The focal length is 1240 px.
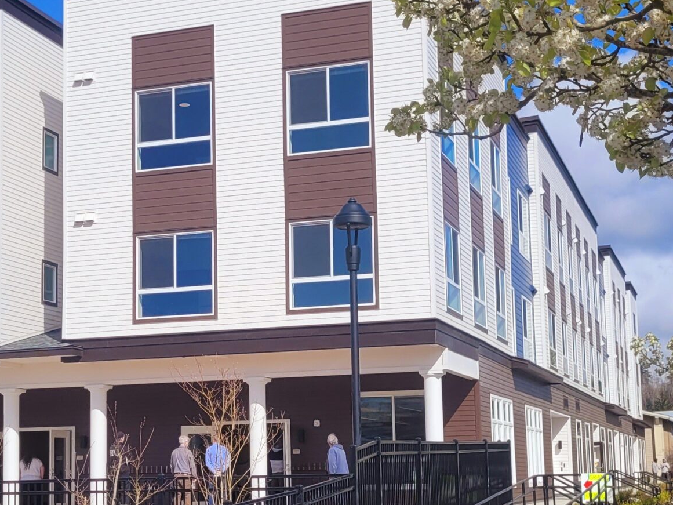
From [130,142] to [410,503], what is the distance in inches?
551

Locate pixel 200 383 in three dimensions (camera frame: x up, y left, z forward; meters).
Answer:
(-2.80, 2.90, 26.56)

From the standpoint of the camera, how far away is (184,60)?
89.4 ft

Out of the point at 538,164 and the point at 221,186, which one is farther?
the point at 538,164

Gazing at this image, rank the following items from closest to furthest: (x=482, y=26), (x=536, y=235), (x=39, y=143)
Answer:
(x=482, y=26)
(x=39, y=143)
(x=536, y=235)

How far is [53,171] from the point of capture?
3191 cm

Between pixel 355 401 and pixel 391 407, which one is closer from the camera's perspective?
pixel 355 401

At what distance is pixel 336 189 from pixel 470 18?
65.7 ft

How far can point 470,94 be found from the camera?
6525mm

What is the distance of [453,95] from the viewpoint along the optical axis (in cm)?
601

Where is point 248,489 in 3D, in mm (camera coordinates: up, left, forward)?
(-3211, 1188, 16865)

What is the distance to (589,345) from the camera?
182ft

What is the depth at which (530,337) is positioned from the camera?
3808 cm

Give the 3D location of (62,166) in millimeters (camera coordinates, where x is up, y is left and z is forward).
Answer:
(2087, 6657, 30234)

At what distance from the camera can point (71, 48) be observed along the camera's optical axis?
2804 centimetres

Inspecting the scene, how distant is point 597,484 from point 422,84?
29.7ft

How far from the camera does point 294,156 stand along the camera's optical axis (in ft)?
86.1

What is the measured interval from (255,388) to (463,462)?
771 cm

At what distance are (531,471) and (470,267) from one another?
1010 cm

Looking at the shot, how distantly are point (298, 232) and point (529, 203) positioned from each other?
14.9 m

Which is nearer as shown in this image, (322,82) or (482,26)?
(482,26)

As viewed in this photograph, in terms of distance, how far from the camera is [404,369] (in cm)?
2625

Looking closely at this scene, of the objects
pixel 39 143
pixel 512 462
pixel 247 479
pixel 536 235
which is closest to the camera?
pixel 247 479
